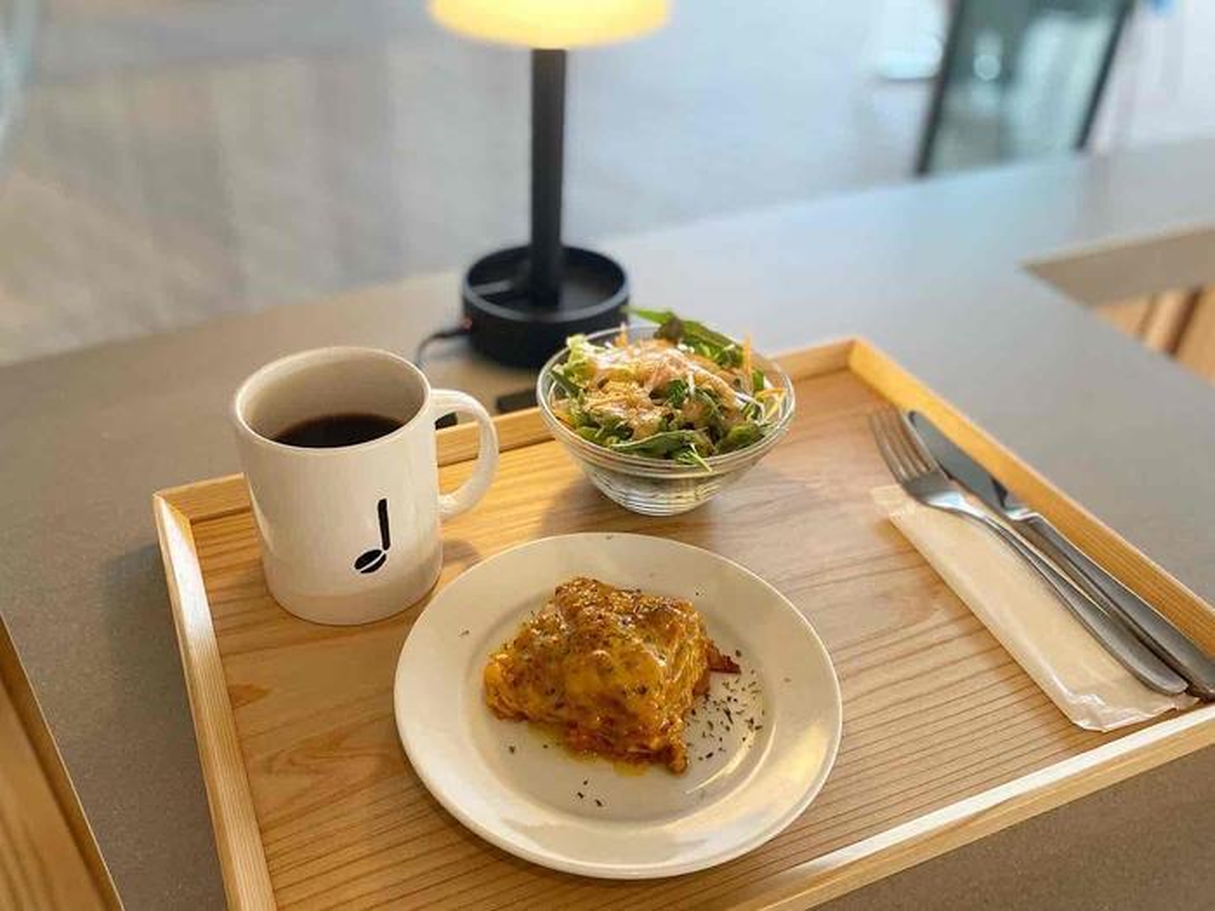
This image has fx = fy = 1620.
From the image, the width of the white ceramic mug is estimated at 9.8 centimeters.
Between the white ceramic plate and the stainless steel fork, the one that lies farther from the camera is the stainless steel fork.
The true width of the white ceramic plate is 16.8 centimeters.
